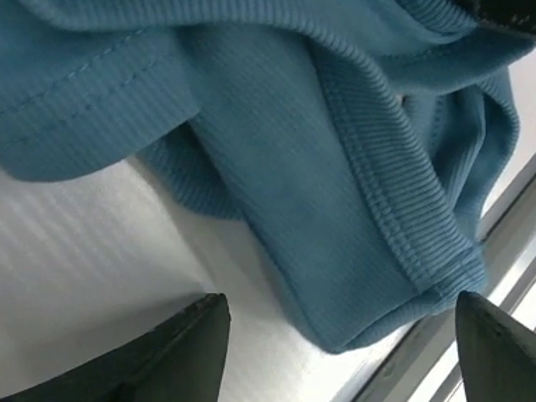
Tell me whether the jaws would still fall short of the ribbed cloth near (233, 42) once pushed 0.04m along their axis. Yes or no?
no
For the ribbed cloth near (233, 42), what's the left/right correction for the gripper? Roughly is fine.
Maybe 0.02m to the left.
